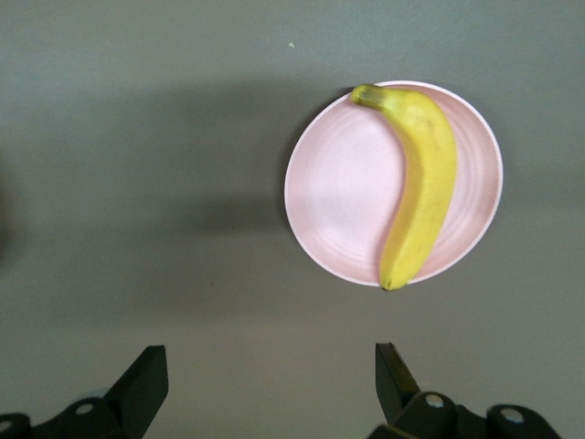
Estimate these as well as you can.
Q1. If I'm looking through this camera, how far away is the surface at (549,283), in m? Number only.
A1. 0.380

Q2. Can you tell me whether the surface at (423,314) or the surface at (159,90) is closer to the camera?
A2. surface at (159,90)

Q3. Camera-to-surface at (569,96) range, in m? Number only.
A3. 0.311

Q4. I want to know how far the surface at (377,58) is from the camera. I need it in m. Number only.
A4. 0.308

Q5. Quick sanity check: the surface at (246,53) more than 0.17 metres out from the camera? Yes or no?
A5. Yes.

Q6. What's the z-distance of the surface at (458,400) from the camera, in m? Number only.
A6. 0.449

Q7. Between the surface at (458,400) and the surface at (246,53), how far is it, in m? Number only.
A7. 0.475

